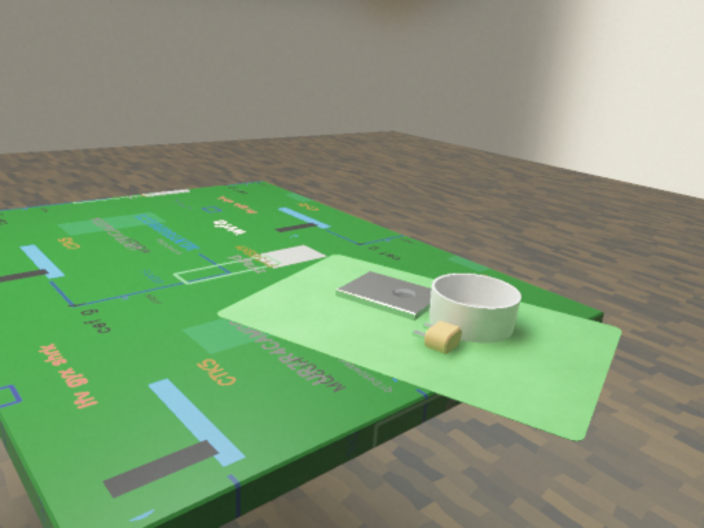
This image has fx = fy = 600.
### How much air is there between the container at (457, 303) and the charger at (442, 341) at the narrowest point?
6 mm

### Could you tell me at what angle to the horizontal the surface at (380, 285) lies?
0°

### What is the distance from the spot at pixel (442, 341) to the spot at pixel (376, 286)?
151 mm

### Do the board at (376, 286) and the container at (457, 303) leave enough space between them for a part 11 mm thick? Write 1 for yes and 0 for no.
0

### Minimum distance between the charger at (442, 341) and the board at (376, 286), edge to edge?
28 mm

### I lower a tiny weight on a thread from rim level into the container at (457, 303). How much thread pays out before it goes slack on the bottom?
33 mm

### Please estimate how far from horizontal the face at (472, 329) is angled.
87°

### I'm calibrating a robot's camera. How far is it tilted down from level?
21°

